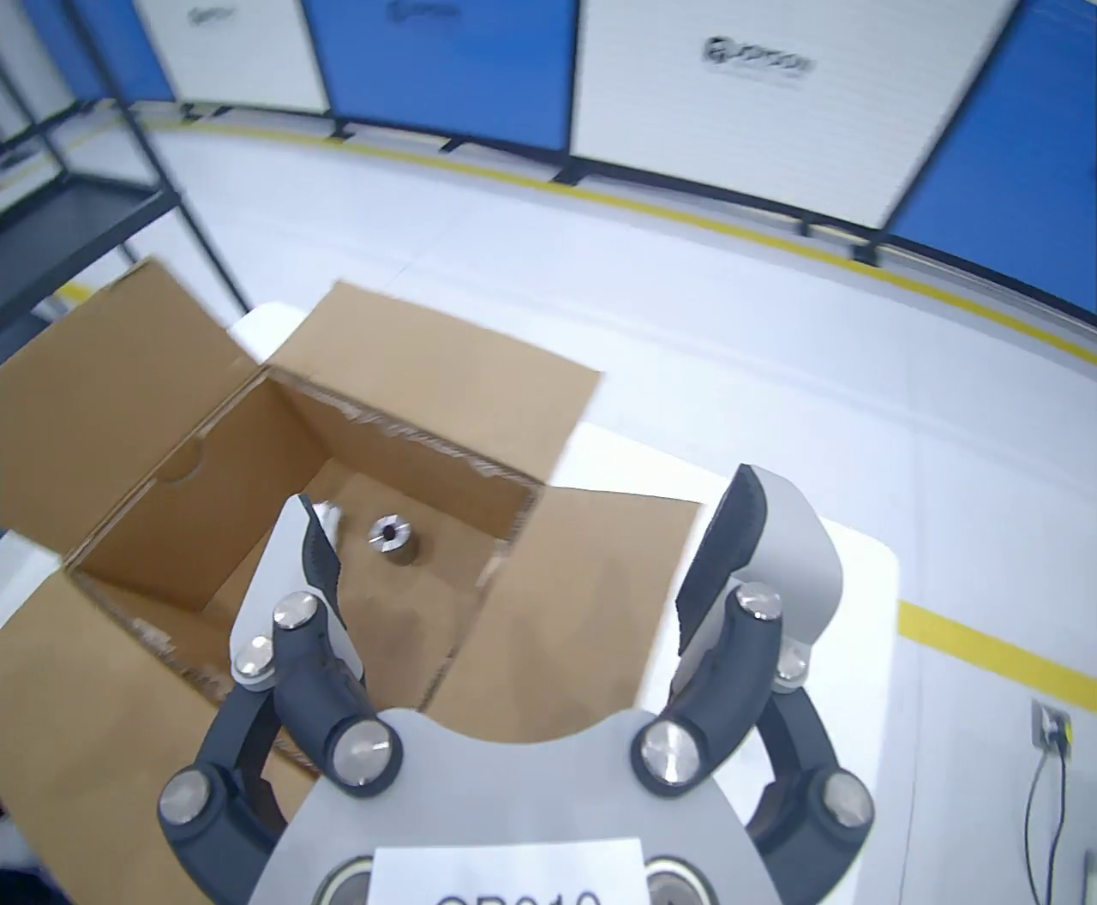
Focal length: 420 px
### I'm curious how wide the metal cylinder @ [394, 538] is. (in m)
Roughly 0.038 meters.

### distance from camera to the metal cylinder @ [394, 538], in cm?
41.9 centimeters from the camera.

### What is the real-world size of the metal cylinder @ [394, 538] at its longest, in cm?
Estimated 5.5 centimeters.

